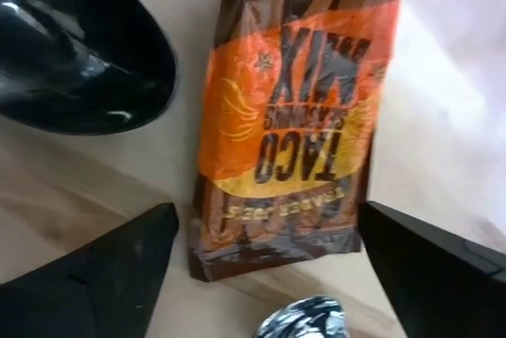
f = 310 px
the black spoon @ column 67, row 56 alignment move from the gripper's centerline: Left 52 millimeters and up 55 millimeters
the black spoon @ column 67, row 56 observed depth: 71 millimeters
